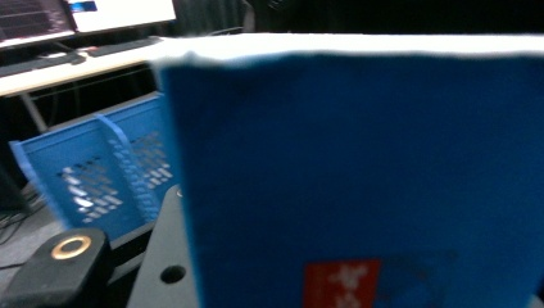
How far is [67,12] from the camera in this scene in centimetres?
161.4

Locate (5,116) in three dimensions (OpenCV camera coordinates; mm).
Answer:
(-1428, -205, 1483)

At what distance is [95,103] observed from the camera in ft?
6.316

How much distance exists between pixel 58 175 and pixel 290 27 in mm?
1405

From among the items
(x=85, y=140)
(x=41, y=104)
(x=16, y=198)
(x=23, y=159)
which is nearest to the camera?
(x=23, y=159)

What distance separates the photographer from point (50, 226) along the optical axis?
4.881ft

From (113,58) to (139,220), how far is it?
144.8cm

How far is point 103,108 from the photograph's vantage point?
1975 millimetres

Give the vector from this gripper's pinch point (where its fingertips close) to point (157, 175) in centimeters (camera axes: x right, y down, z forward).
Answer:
(-18.1, 3.7, 31.9)

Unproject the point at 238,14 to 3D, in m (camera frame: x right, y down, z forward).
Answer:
(-0.328, -1.340, 2.662)

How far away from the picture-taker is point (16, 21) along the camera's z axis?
1.497 meters

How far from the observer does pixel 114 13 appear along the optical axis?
69.73 inches

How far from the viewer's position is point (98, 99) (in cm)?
193.1

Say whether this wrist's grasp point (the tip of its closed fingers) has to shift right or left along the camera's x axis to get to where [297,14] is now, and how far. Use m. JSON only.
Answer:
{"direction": "right", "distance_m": 0.126}

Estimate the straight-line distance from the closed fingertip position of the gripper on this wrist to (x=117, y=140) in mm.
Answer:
271

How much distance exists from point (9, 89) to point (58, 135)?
1209mm

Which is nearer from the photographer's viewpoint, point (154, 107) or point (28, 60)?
point (154, 107)

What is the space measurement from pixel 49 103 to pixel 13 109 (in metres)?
0.233

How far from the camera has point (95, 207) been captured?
369 millimetres

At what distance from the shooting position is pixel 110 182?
0.372 metres

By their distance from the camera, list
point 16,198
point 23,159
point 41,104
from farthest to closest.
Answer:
point 41,104 → point 16,198 → point 23,159

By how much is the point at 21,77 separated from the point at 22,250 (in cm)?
83.5

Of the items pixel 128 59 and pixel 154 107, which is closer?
pixel 154 107

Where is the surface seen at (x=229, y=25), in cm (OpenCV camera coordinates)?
(-41.0, -122.9, 263.7)

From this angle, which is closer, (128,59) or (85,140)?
(85,140)

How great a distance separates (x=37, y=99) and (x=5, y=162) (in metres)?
0.398

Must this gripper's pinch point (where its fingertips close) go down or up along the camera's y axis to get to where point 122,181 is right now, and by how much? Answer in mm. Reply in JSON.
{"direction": "down", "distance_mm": 42}
